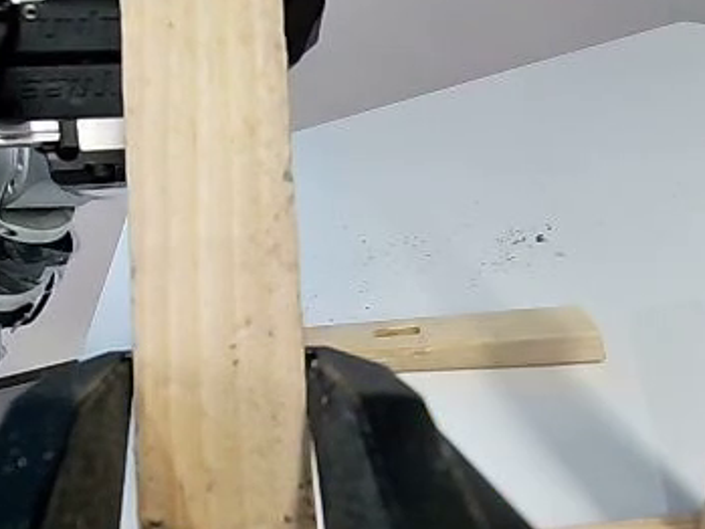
Question: What's the range from the camera to pixel (506, 525)?
Answer: 6.2 cm

Question: Need depth of pixel (110, 441) from the camera.
Answer: 7.5 cm

Question: So how far away from us is pixel (217, 239) in this picture?
Answer: 9.8 cm

Question: Compared with pixel (283, 217), is pixel (372, 447) farther from the camera? Write 1 for yes and 0 for no.
Answer: 0

